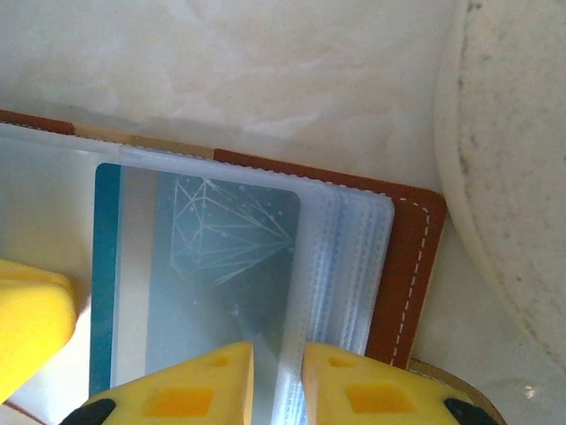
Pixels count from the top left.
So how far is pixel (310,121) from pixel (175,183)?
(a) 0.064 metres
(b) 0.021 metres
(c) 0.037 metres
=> c
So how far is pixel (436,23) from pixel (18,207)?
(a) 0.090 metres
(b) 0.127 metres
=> b
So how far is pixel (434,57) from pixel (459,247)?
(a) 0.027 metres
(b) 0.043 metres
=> b
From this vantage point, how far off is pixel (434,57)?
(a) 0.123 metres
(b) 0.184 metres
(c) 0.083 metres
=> c
